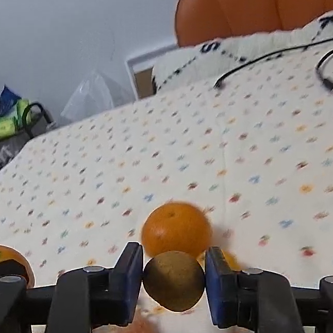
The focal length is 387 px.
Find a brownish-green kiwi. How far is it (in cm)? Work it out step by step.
Position in the image: (174, 280)
Edges: (157, 302), (193, 257)
Size in the image = sqrt((193 - 157)^2 + (302 - 257)^2) = 58 px
Actual size: about 1.9 cm
Distance from the camera = focal length * actual size / size in the image = 387 * 1.9 / 58 = 12.7 cm
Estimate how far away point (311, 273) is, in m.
0.20
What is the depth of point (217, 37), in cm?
88.6
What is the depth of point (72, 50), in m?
1.76
